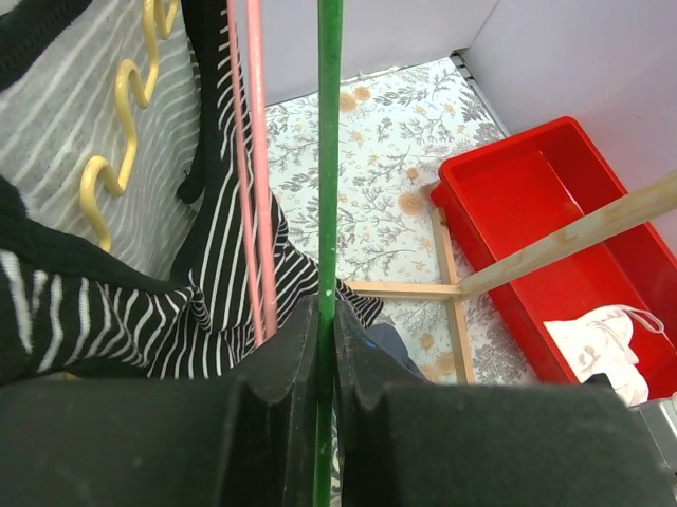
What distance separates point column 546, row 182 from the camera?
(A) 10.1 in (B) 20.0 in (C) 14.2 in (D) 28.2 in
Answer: (D) 28.2 in
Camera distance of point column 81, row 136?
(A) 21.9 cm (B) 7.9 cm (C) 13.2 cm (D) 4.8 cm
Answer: (C) 13.2 cm
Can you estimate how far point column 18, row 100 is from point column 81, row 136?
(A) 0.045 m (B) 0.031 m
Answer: (B) 0.031 m
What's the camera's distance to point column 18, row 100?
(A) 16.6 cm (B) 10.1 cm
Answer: (B) 10.1 cm
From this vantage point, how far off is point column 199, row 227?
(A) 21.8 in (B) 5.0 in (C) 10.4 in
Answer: (C) 10.4 in
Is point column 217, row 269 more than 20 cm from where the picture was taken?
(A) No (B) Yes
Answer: (B) Yes
